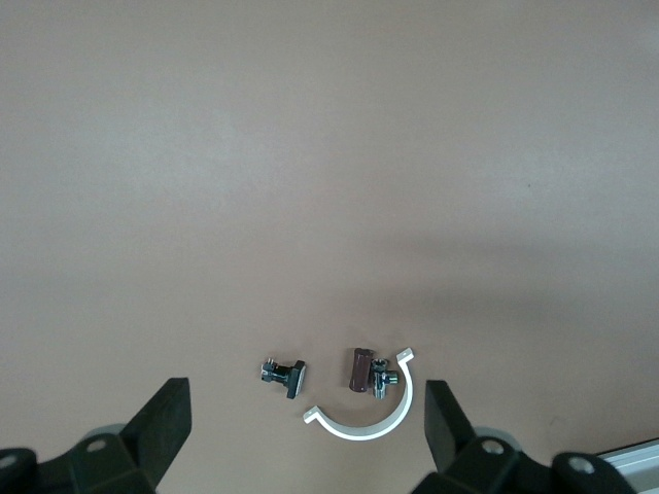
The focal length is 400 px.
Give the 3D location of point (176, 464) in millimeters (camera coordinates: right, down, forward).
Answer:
(-257, 351, 650)

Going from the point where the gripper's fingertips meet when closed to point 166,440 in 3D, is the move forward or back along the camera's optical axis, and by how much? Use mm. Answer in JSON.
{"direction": "back", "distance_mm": 33}

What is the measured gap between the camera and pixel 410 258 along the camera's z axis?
60.8 cm

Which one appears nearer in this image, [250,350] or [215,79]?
[215,79]

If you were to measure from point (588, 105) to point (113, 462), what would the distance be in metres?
0.70

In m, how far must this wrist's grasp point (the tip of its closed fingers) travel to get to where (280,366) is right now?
0.48

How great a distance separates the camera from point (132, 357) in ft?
2.05

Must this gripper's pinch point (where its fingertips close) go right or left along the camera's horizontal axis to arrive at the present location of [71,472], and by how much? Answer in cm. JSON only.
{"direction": "left", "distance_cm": 5.5}

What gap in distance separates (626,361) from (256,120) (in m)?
0.69

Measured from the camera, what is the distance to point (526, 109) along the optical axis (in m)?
0.58

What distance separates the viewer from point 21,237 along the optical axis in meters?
0.60

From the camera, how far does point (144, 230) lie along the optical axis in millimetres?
597

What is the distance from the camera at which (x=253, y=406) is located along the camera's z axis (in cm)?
63.8

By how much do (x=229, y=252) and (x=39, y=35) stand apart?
40.1cm

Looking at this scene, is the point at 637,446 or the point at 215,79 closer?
the point at 215,79

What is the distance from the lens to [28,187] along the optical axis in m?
0.59

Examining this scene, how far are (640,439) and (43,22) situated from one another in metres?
1.11

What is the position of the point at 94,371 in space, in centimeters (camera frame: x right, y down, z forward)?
(-37.8, 19.0, 62.6)

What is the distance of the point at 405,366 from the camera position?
2.006 ft

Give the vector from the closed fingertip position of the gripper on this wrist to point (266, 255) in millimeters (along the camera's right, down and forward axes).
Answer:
(-90, -56, 440)

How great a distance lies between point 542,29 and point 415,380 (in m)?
0.55

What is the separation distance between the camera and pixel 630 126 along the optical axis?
584 mm

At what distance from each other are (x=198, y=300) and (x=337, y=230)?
239 mm

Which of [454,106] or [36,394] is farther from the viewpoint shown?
[36,394]

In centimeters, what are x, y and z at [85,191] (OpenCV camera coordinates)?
(-36.6, -8.8, 58.8)
